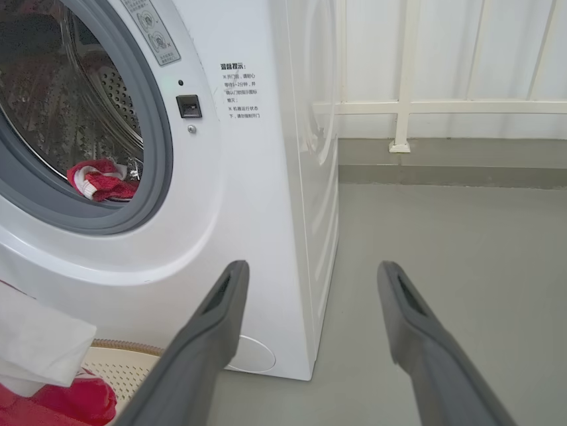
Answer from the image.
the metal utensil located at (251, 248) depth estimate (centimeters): not found
